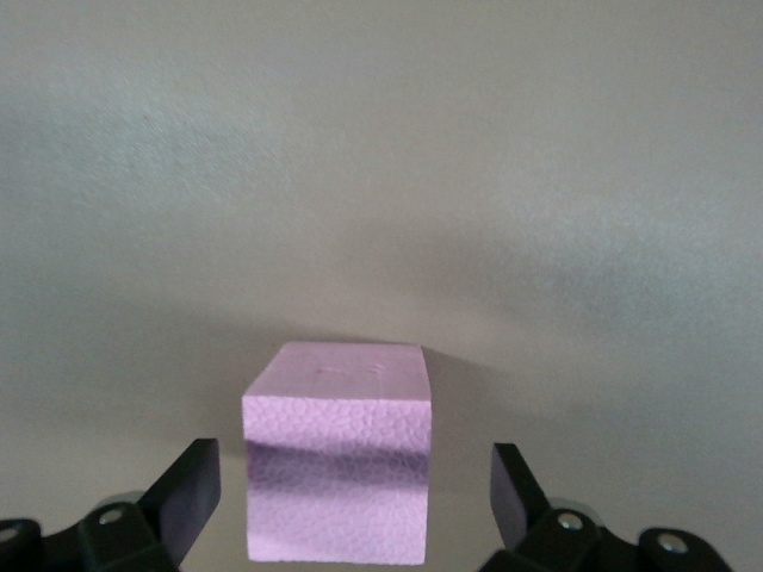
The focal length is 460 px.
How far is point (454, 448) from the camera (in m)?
0.21
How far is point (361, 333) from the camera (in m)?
0.20
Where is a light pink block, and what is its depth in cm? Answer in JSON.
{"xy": [336, 451], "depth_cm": 14.7}
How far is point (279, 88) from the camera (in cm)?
18.7
